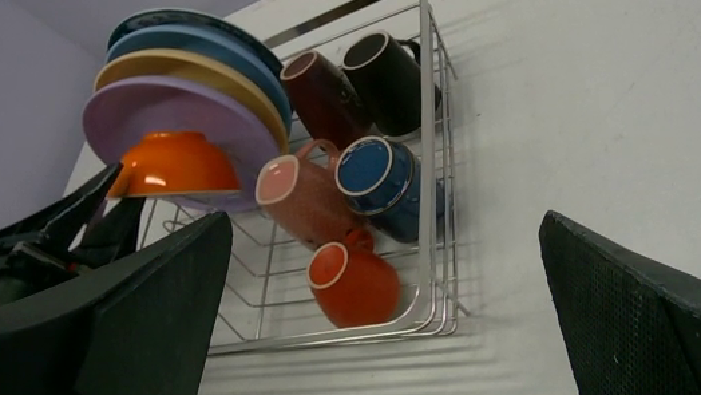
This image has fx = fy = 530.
[INFO] the orange bowl at 171,162 max extent: 91 millimetres
[INFO] the blue cup at 377,173 depth from viewpoint: 381 millimetres
[INFO] distance the black cup at 383,72 to the brown cup at 327,103: 70 millimetres
[INFO] line length the orange cup at 353,284 to the orange bowl at 171,162: 189 millimetres
[INFO] farther from viewpoint the pink cup at 300,196 vs the brown cup at 327,103: The brown cup
[INFO] sensor-to-orange bowl at 171,162 distance: 442 millimetres
